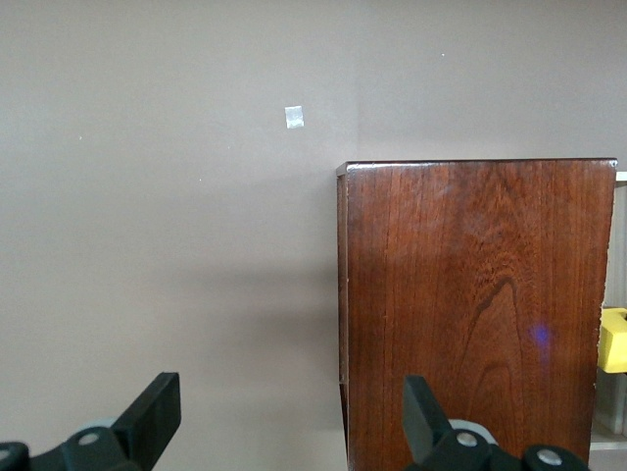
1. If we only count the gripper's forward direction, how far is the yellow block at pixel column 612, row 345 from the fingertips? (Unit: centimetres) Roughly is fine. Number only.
24
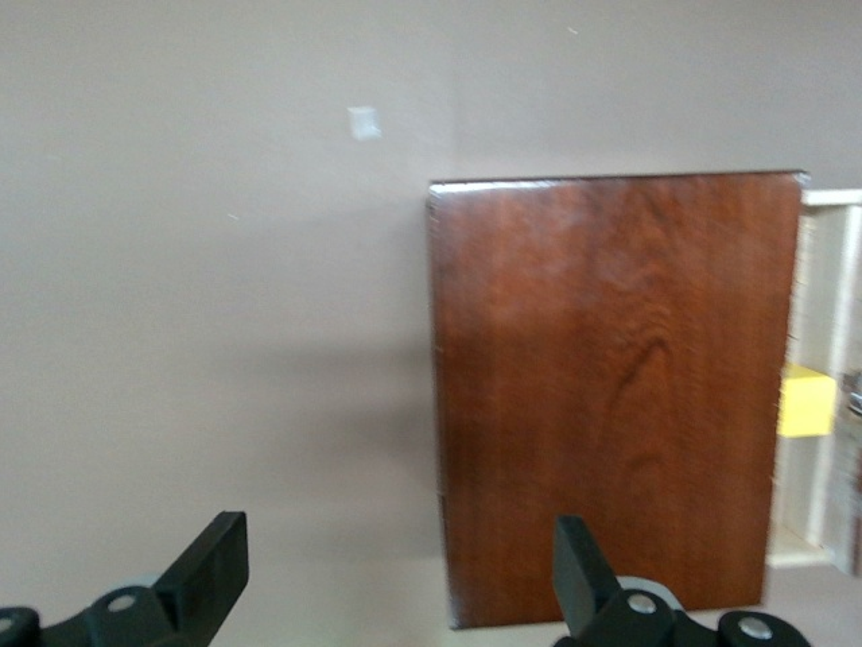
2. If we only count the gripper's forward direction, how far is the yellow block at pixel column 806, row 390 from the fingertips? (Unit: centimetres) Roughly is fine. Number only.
27
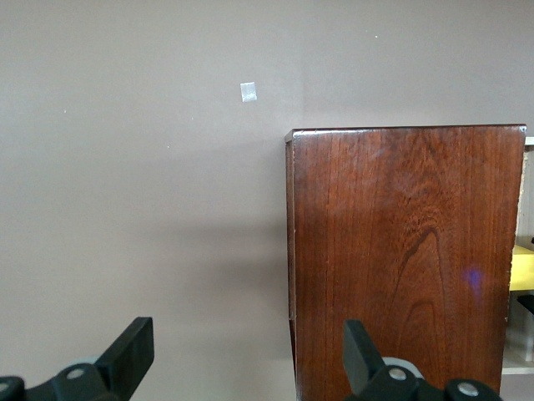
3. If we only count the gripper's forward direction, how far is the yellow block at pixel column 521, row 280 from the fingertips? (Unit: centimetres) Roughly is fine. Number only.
25
